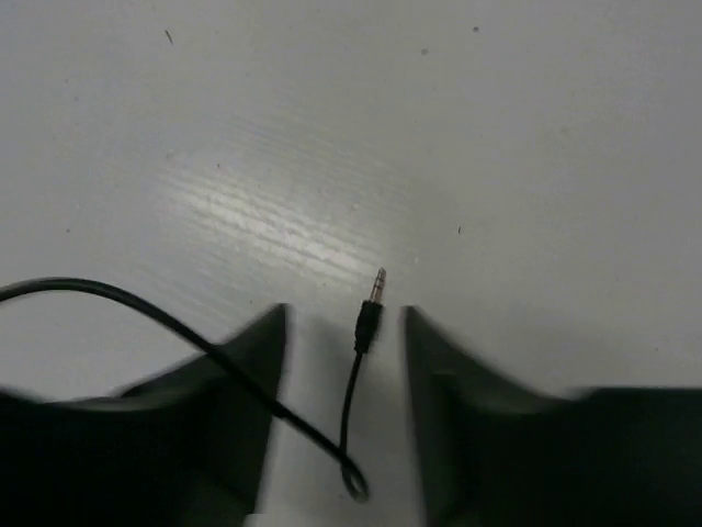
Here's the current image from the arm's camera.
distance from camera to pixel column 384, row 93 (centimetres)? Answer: 18.5 cm or so.
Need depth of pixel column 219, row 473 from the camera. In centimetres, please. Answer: Around 8.0 cm.
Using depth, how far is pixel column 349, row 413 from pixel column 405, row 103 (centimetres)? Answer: They're about 13.1 cm apart.
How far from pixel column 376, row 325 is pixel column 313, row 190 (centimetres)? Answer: That's roughly 6.3 cm.
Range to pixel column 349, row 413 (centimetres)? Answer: Approximately 17.2 cm.
